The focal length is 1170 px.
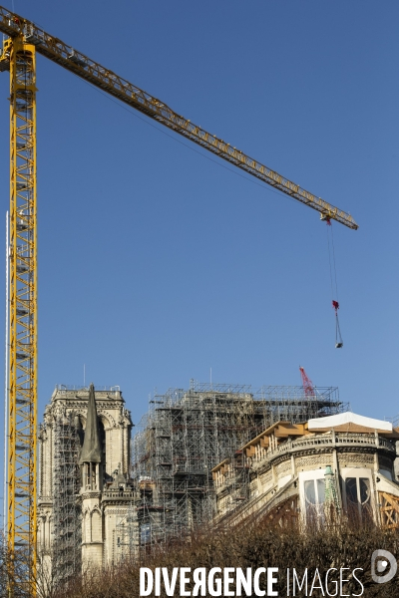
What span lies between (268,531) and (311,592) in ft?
21.4

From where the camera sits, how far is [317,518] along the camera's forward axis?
7494cm

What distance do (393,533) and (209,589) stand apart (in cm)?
1189

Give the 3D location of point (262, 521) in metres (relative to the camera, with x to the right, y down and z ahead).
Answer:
(4.23, 14.87, 77.81)

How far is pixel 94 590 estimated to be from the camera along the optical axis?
71750 mm

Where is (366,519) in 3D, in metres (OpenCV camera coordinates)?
(11.07, 14.64, 77.31)

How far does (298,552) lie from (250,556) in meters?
2.50

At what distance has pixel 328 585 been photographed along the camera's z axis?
5759 centimetres

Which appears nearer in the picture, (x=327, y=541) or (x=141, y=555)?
(x=327, y=541)

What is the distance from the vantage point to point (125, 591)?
66.0 meters

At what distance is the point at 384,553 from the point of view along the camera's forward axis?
59656mm

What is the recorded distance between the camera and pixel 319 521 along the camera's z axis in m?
70.2

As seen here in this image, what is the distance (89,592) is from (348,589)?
20.7 metres

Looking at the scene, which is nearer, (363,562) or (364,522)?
(363,562)

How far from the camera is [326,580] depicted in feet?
186

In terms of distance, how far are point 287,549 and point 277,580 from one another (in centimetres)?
236

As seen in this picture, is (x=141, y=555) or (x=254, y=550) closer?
(x=254, y=550)

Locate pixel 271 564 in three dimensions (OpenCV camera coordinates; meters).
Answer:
(3.62, 13.32, 58.47)

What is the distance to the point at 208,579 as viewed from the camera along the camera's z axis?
192 feet

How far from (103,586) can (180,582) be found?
1327 cm

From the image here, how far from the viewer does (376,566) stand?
194 ft
